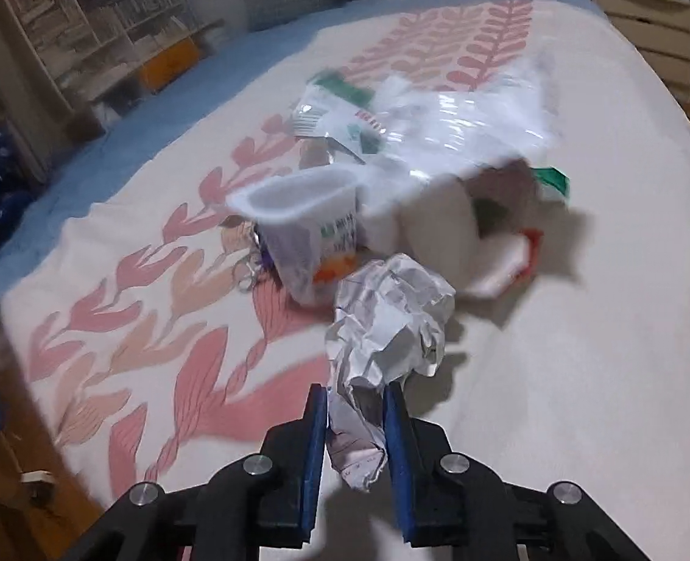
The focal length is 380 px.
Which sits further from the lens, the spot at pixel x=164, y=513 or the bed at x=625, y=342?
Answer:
The bed at x=625, y=342.
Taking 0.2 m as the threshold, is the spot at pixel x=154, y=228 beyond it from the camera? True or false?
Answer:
True.
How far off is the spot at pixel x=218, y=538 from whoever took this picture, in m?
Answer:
Depth: 0.053 m.
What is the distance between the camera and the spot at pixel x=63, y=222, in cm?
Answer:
About 65.4 cm from the camera.
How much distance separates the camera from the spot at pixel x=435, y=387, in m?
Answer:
Roughly 0.140 m.
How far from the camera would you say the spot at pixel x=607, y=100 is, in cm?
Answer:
28.2 cm from the camera.
